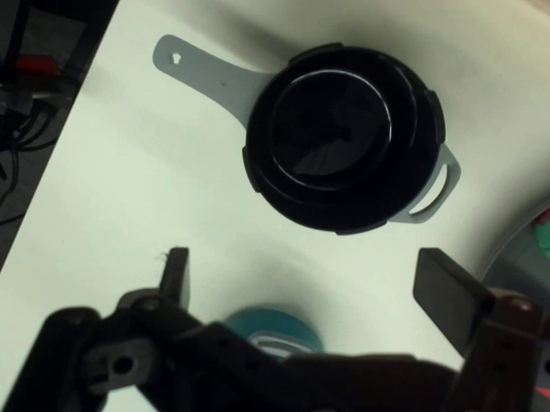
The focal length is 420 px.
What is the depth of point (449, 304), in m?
0.136
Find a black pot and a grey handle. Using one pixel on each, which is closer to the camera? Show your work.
Black pot: pixel (346, 152), depth: about 32.9 cm
Grey handle: pixel (229, 83), depth: about 26.4 cm
Compare the depths: 26.4 < 32.9
Closer: grey handle
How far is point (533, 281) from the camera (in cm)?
34.2
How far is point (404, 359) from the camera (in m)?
0.097
